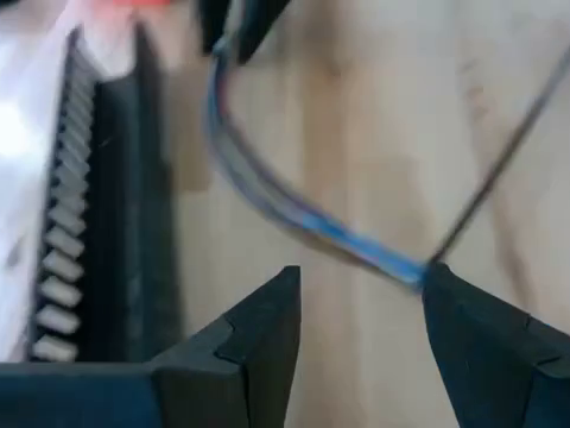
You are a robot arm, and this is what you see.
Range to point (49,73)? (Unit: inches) Around 12.8 in
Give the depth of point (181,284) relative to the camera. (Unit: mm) Around 210 mm
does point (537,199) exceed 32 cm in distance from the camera Nope
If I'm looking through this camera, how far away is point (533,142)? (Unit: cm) Around 21.9 cm
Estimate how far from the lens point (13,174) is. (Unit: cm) Around 27.2 cm
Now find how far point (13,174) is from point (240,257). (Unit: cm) Around 17.3 cm
